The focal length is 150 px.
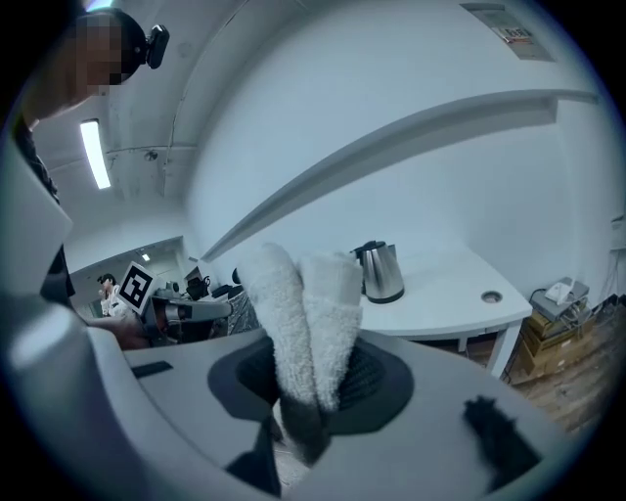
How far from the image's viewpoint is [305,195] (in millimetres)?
1061

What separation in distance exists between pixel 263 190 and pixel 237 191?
426 mm

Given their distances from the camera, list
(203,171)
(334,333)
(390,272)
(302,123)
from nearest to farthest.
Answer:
(334,333)
(390,272)
(302,123)
(203,171)

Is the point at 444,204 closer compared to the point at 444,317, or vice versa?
the point at 444,317

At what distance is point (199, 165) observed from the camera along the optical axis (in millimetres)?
1759

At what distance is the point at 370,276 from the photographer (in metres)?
0.50

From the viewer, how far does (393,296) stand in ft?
1.55

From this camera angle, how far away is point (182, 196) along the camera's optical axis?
266.2 centimetres

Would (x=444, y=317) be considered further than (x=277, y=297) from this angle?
Yes

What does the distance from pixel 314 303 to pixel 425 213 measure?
893 mm

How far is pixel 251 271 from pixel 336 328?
0.06m

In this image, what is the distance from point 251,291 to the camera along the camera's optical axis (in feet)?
0.27

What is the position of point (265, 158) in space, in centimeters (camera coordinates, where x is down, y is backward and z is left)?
(-70.2, -100.7, 36.7)

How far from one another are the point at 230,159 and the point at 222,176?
0.816ft

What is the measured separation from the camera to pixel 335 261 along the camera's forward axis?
76 millimetres

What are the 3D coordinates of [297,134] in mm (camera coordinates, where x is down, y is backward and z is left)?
(-732, -805, 98)

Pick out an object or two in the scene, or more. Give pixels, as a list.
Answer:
- cloth (305,298)

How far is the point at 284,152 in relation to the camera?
902 millimetres
